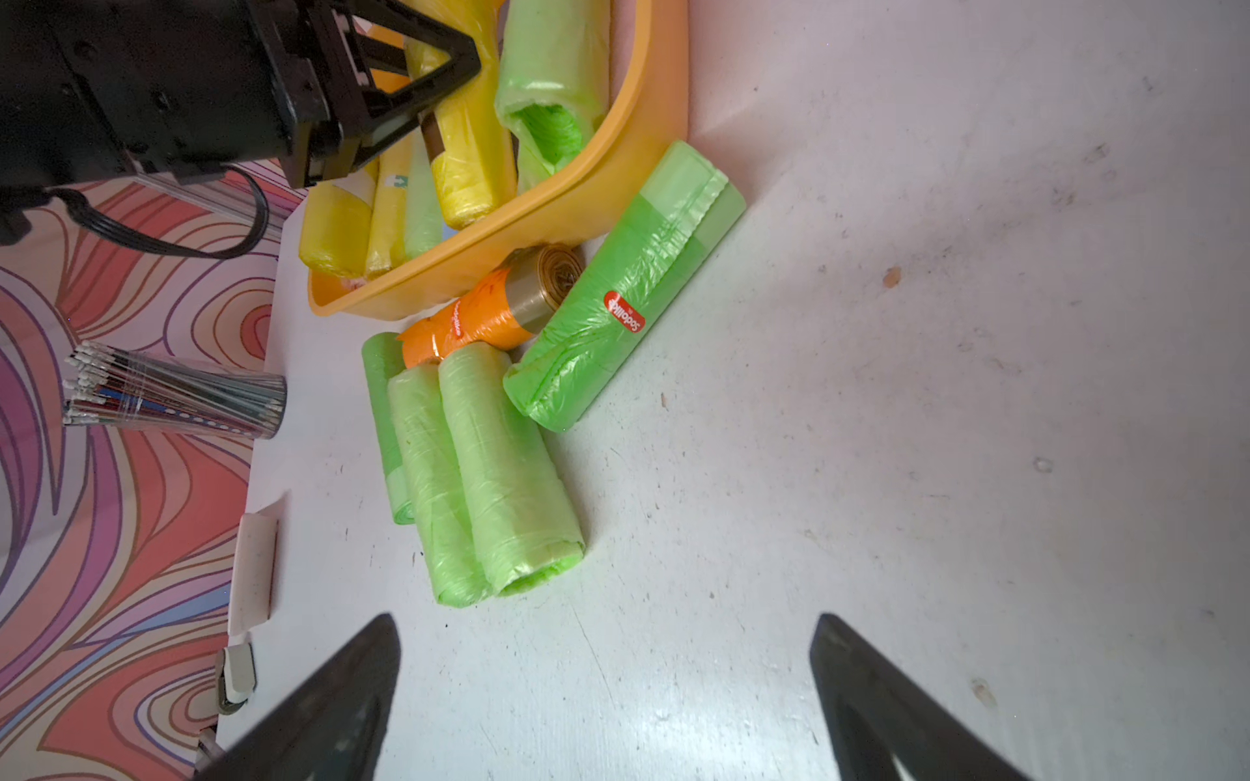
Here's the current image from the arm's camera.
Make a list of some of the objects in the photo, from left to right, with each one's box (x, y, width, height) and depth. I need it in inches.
- orange plastic bin: [309, 0, 380, 320]; 8.8 in
- green plastic bag roll: [361, 333, 53, 192]; 14.1 in
- green plastic bag roll: [389, 366, 104, 241]; 10.6 in
- orange plastic bag roll: [400, 245, 183, 123]; 10.4 in
- green plastic bag roll: [404, 132, 41, 128]; 13.1 in
- green plastic bag roll: [438, 342, 147, 254]; 8.8 in
- green plastic bag roll: [495, 0, 116, 186]; 7.4 in
- green plastic bag roll: [504, 141, 241, 291]; 7.7 in

